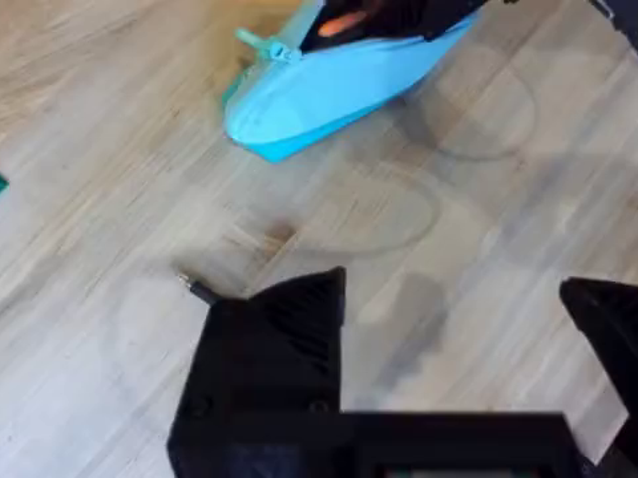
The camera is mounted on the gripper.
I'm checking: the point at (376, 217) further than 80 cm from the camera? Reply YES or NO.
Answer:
NO
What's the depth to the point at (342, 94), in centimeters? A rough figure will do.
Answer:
40 cm
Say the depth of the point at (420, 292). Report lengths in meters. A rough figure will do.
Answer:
0.44 m
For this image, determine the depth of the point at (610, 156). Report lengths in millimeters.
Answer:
482 mm
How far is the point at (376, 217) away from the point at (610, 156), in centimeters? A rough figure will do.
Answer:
26 cm
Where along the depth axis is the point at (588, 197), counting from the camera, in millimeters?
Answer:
473 mm
